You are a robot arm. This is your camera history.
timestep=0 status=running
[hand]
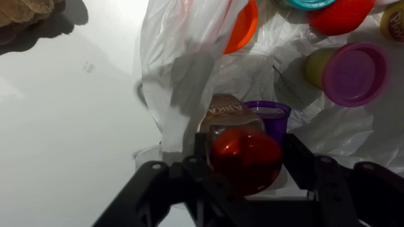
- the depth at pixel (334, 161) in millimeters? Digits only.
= 123
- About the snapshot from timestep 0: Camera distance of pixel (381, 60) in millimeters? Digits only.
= 180
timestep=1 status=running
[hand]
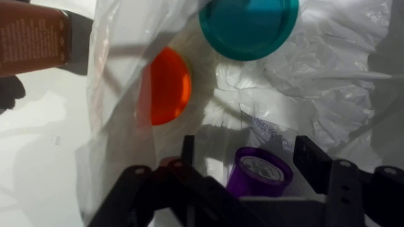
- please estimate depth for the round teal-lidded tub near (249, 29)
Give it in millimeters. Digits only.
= 125
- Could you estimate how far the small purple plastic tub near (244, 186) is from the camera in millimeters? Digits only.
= 175
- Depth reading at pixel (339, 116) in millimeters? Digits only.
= 184
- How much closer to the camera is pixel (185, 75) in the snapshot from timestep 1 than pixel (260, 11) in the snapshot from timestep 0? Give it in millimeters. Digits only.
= 74
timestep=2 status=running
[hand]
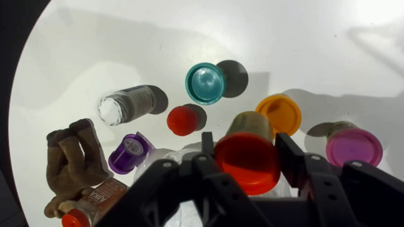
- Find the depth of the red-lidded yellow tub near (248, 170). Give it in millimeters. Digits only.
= 152
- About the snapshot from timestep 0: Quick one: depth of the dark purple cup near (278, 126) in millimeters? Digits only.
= 191
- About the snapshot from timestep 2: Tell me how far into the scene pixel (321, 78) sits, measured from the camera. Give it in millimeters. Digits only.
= 285
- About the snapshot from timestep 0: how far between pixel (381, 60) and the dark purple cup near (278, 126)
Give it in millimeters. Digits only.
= 93
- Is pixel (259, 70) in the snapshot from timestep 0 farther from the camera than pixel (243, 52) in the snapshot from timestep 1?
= Yes.
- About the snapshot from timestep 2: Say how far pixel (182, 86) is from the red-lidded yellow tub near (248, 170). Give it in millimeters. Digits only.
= 224
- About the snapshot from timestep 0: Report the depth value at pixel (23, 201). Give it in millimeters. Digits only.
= 281
